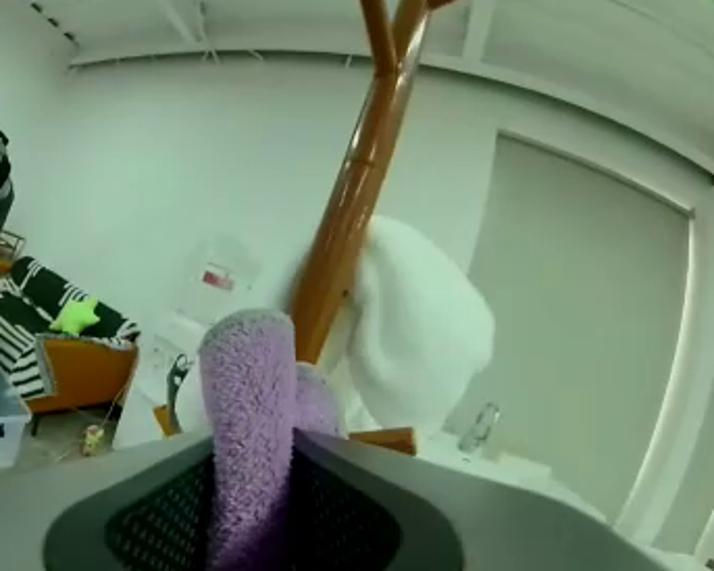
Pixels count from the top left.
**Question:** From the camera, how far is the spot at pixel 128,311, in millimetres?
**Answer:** Approx. 1619 mm.

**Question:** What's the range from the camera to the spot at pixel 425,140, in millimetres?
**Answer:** Approx. 1675 mm.

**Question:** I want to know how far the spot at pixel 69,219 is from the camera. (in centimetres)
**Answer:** Approx. 175.9 cm.

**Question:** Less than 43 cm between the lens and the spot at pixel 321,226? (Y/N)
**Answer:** Y.

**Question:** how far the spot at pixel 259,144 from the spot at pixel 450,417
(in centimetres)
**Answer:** Approx. 179.9 cm.

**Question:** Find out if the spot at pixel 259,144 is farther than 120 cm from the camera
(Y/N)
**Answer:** Y.

